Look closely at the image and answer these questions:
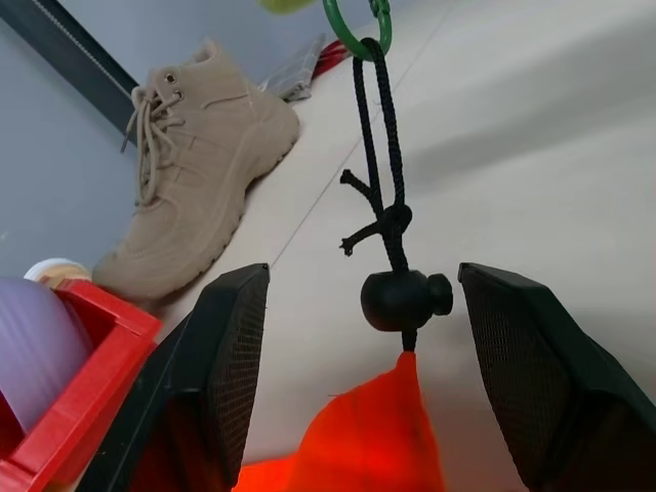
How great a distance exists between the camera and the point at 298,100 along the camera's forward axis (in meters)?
0.547

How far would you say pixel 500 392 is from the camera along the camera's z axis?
3.40 inches

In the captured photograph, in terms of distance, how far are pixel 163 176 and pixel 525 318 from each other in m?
0.325

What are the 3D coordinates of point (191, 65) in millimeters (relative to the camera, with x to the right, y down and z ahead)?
(-122, -165, 360)

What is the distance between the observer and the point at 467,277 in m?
0.107

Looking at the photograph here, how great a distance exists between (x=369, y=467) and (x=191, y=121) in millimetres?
325

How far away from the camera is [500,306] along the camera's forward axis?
0.087 metres

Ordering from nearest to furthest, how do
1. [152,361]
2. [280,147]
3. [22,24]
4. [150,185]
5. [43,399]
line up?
[152,361] → [43,399] → [150,185] → [280,147] → [22,24]

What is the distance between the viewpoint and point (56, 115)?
33.17 inches

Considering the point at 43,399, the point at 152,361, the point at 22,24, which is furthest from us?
the point at 22,24

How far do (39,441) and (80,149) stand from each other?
2.639 ft

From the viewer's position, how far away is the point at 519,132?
0.732 feet

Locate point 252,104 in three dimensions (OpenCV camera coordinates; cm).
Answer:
(-7.4, -14.3, 40.1)

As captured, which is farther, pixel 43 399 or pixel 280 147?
pixel 280 147

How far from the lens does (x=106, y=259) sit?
0.330 metres

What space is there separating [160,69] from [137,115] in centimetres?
4.5

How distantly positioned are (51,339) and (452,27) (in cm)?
44.0

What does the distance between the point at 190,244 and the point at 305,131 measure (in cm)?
19.1

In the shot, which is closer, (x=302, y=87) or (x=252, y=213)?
(x=252, y=213)

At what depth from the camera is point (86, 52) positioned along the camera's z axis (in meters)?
0.796

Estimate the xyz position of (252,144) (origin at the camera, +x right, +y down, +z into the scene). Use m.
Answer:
(-0.073, -0.102, 0.395)

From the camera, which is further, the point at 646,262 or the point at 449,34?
the point at 449,34

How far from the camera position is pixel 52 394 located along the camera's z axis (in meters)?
0.253
